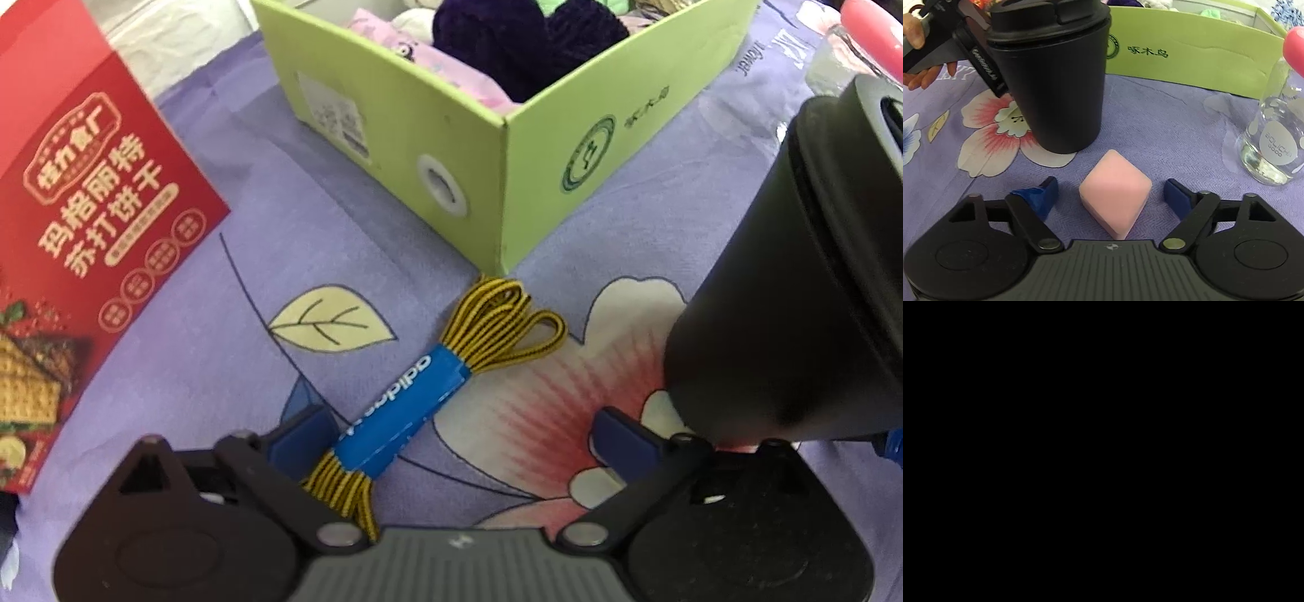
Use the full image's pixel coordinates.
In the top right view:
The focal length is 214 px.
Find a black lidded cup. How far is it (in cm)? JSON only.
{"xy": [1055, 71], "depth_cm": 11.3}
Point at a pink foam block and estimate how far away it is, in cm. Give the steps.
Location: (1116, 197)
Edges: (1088, 173), (1139, 215)
Apparent size = sqrt((1139 - 1088)^2 + (215 - 173)^2) = 66 px
True size ≈ 3.7 cm
Depth = focal length * true size / apparent size = 214 * 3.7 / 66 = 12.0 cm
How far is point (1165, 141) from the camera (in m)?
0.184
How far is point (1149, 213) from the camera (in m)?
0.137
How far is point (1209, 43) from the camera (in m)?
0.194
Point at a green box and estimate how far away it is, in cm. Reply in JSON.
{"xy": [1199, 63], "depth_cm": 21.6}
